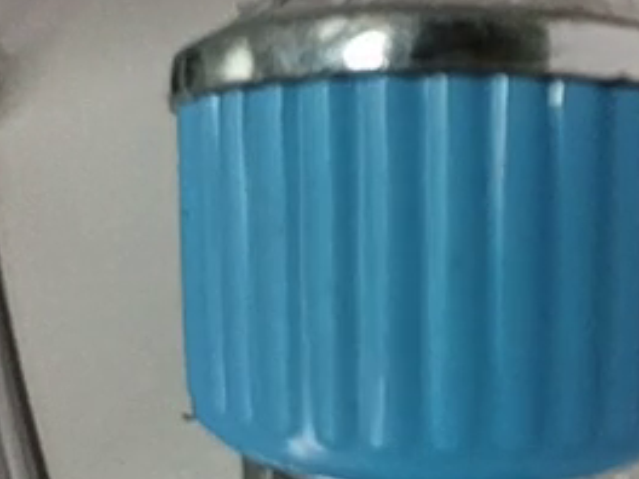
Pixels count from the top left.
What is the distance between the camera and the point at (x=73, y=42)?
A: 1002 mm
B: 615 mm
B: 615 mm
Give me the range from the camera to the point at (x=248, y=264).
A: 20 mm
B: 11 mm
C: 34 mm
D: 61 mm
D: 61 mm
nearer the camera? the point at (x=194, y=431) or the point at (x=407, y=388)
A: the point at (x=194, y=431)
B: the point at (x=407, y=388)
B: the point at (x=407, y=388)
The point at (x=381, y=209) — depth?
A: 206 mm
B: 132 mm
C: 55 mm
D: 85 mm
C: 55 mm
Which is nearer in depth, the point at (x=20, y=281) or the point at (x=543, y=390)?
A: the point at (x=20, y=281)
B: the point at (x=543, y=390)
B: the point at (x=543, y=390)
What's the 3D distance the point at (x=73, y=42) to the point at (x=407, y=388)?
A: 616 mm
B: 355 mm
C: 1067 mm
A: 616 mm
Between the point at (x=194, y=431) and the point at (x=248, y=264), how far is it?
A: 401 mm
B: 864 mm
C: 589 mm
D: 1268 mm
A: 401 mm
